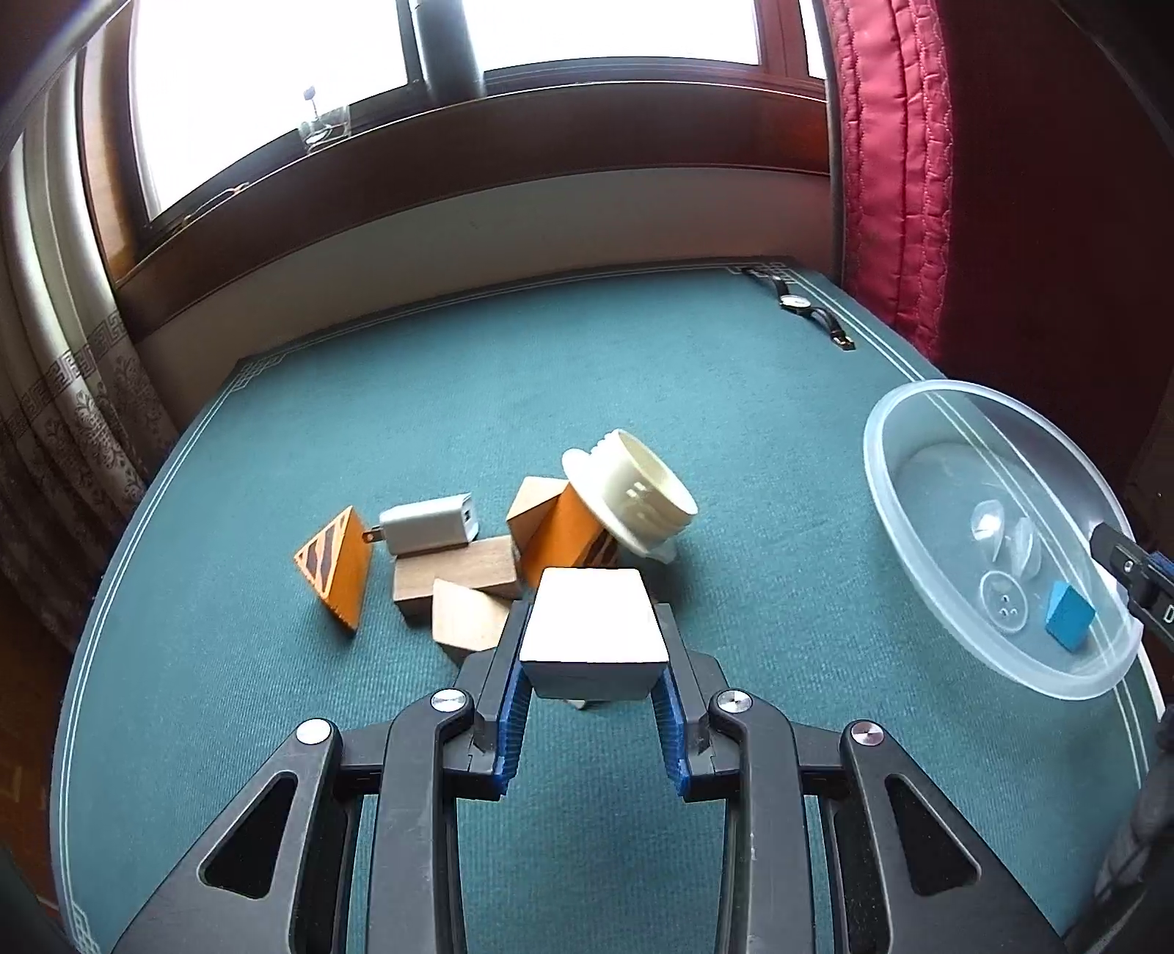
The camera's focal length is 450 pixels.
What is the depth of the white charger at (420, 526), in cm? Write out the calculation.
True size: about 2.4 cm
Opposite edges: (416, 501), (425, 551)
Size in the image = sqrt((425 - 416)^2 + (551 - 501)^2) = 51 px
Distance = focal length * true size / size in the image = 450 * 2.4 / 51 = 21.2 cm
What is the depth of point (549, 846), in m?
0.126
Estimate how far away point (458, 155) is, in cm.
37.7
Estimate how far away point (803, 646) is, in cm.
16.8
